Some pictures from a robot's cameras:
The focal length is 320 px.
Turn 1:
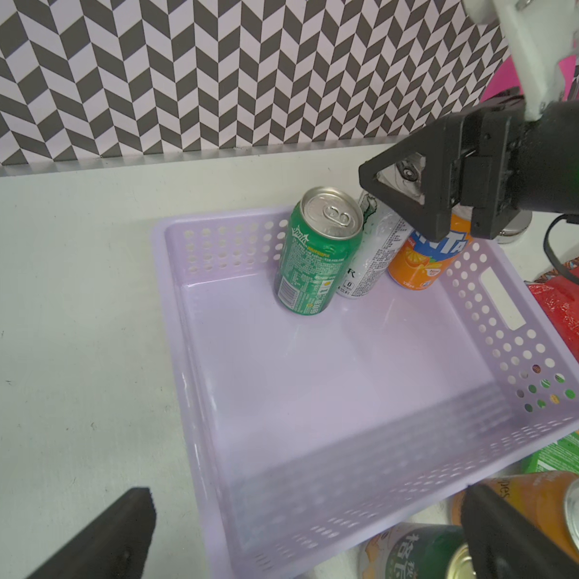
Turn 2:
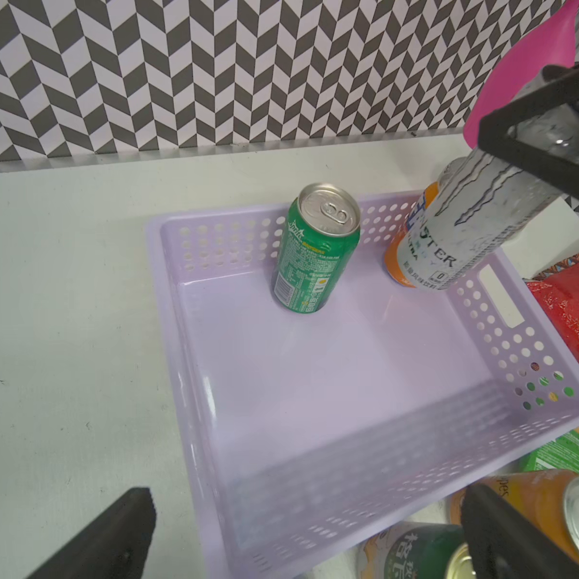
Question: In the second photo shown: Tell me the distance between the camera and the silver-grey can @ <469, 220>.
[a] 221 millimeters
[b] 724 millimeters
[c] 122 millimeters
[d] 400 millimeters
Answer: a

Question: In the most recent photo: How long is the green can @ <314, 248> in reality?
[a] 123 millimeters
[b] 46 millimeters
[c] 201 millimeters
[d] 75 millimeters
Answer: a

